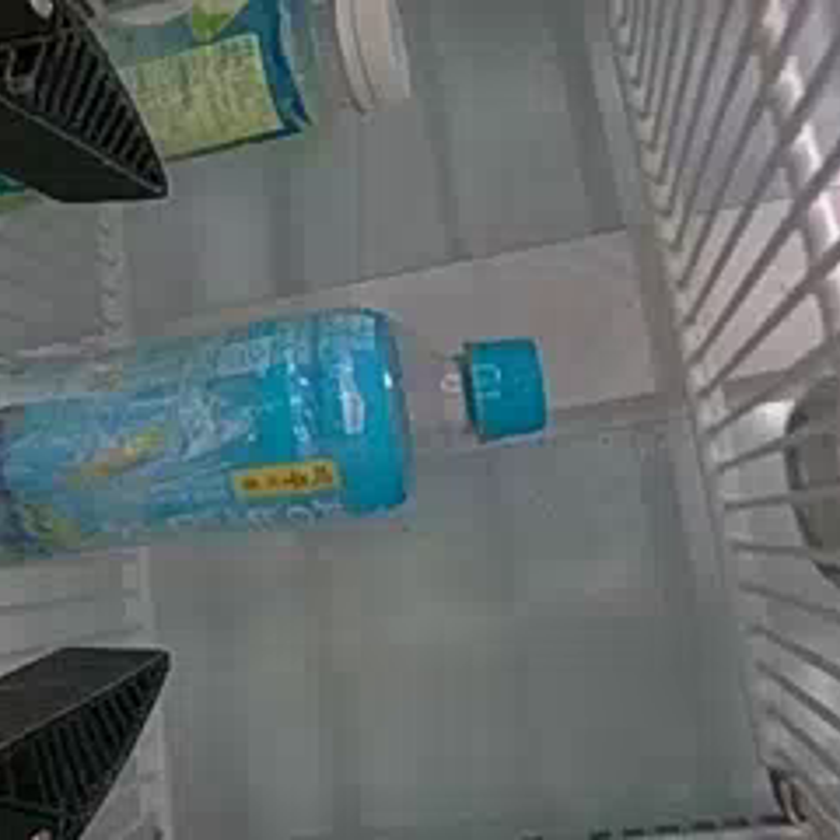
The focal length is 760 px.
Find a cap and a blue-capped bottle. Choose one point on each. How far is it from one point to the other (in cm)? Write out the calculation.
Cap: pixel (498, 365), depth ≈ 22.1 cm
Blue-capped bottle: pixel (246, 428), depth ≈ 20.8 cm
Gap across the image ≈ 7.2 cm
Depth gap = 22.1 - 20.8 = 1.3 cm
Total distance = √(gap across the image² + depth gap²) = √(7.2² + 1.3²) = 7.3 cm
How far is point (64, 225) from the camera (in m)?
0.410
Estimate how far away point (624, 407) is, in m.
0.371
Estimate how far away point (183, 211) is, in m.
0.425
